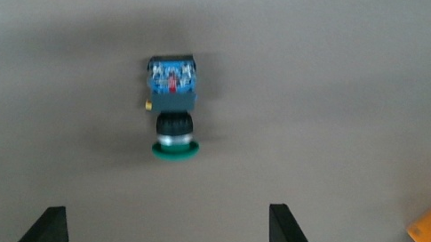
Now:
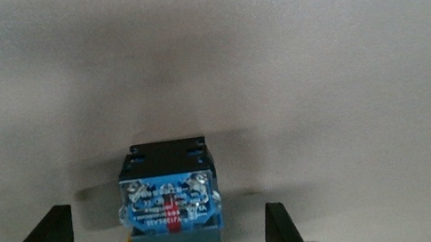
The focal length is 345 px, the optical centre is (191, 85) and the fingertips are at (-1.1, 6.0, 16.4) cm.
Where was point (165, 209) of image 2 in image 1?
[169, 80]
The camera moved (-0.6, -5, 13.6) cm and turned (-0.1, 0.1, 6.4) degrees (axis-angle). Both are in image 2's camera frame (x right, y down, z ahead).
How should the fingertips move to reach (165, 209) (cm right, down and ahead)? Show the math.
Same point in image 1: (169, 80)
Lens distortion: small
Corrected for the turn = (169, 80) rotated by (0.1, -0.1, -6.4) degrees = (168, 82)
Shift in y = 82 - 209 = -127 px
Pixels from centre = 82 - 85 = -3 px
Depth = (focal length × move down - pixels from centre × move ahead) / shift = (345 × (-5) - (-3) × 13.6) / (-127) = (-1725 - (-40.8)) / (-127) = -1684.2 / (-127) = 13.3 cm
Right of the camera = (x - centre x) × depth / focal length = (165 - 191) × 13.3 / 345 = -1.0 cm
Down from the camera = (y - centre y) × depth / focal length = (209 - 85) × 13.3 / 345 = 4.8 cm
From the fingertips = (right, down, depth) - fingertips = (-1.0, 4.8, 13.3) - (-1.1, 6.0, 16.4) = (0.1, -1.2, -3.1) cm
Is that point where the fingertips would close? maybe
